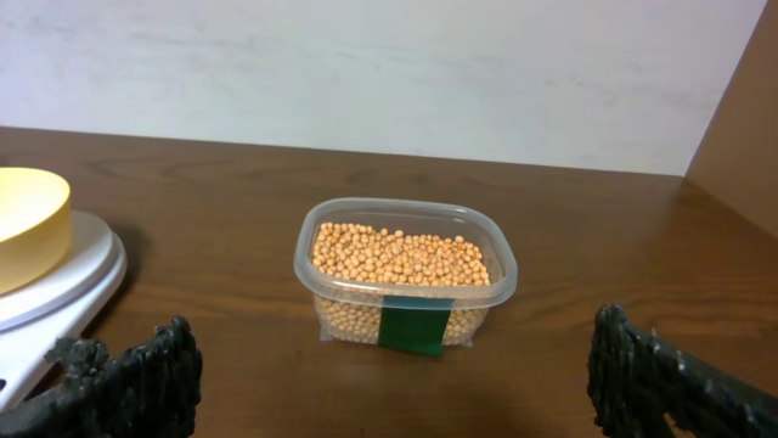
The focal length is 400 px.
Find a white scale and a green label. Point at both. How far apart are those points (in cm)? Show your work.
White scale: at (50, 309), depth ≈ 26.6 cm
Green label: at (411, 329), depth ≈ 27.9 cm
Gap in the image plane ≈ 24.7 cm
Depth gap = 27.9 - 26.6 = 1.3 cm
Total distance = sqrt(gap in the image plane^2 + depth gap^2) = sqrt(24.7^2 + 1.3^2) = 24.7 cm
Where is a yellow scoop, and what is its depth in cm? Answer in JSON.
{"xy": [37, 231], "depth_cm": 25.7}
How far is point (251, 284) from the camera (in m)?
0.349
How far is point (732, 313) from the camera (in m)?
0.381
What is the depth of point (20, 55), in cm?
51.5
